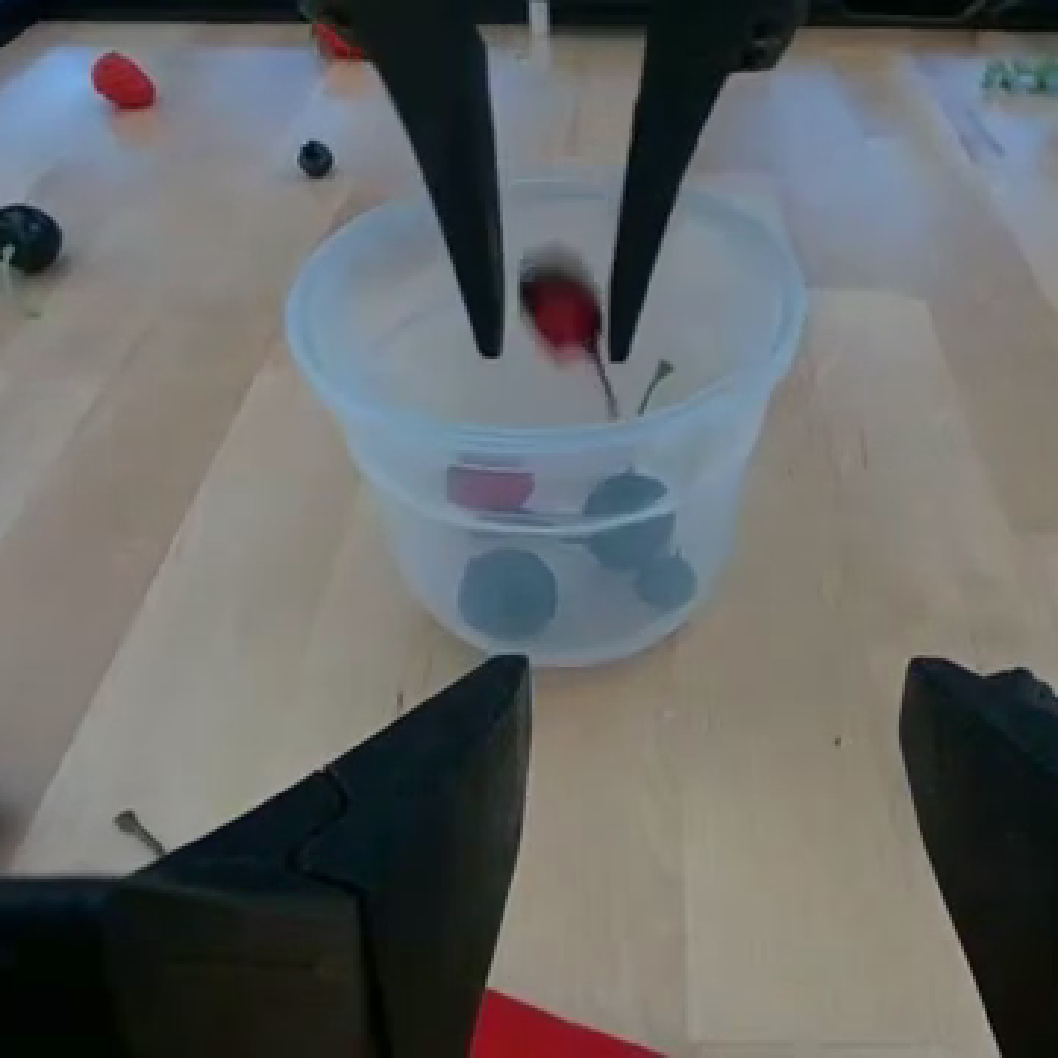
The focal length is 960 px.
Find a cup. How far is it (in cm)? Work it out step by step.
Pixel: (542, 486)
Edge pixels: (347, 439), (761, 422)
Size in the image = √((761 - 347)² + (439 - 422)²) = 414 px
Real size ≈ 7.9 cm
Distance = focal length · real size / size in the image = 960 · 7.9 / 414 = 18.3 cm
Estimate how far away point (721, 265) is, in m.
0.212
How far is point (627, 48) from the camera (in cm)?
53.8
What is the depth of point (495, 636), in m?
0.216
